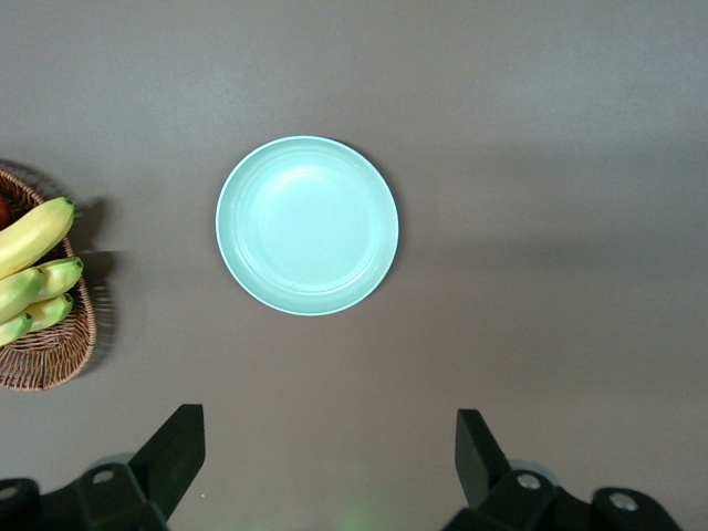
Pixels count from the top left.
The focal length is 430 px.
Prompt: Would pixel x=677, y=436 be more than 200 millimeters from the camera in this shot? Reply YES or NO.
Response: YES.

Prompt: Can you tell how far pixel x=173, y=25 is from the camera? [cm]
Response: I'd estimate 43.0 centimeters.

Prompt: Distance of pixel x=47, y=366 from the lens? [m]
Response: Depth: 0.532 meters.

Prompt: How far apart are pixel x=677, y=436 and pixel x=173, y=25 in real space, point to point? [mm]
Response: roughly 785 millimeters

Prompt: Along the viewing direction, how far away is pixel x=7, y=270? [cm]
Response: Close to 42.4 centimeters.

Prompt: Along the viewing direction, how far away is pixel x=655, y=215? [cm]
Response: It's 47.9 centimeters away.

